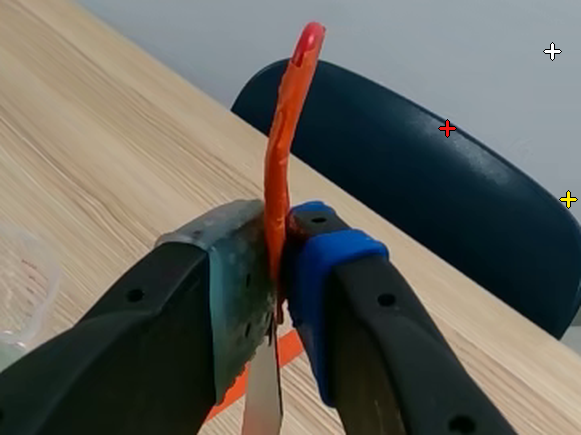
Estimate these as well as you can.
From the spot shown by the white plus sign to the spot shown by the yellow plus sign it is 15.7 inches.
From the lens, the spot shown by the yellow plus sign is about 53.3 inches away.
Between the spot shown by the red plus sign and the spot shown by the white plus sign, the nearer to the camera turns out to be the spot shown by the red plus sign.
